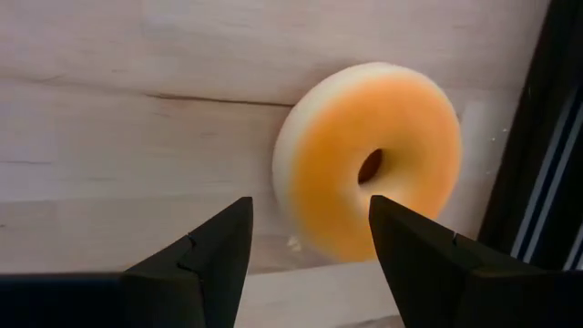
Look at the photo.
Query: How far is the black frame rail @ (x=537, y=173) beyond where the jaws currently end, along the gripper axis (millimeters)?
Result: Still 53 millimeters.
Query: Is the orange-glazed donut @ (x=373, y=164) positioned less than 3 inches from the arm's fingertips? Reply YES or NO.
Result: YES
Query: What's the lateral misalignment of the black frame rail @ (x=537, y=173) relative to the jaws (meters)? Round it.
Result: Roughly 0.13 meters right for the black frame rail @ (x=537, y=173).
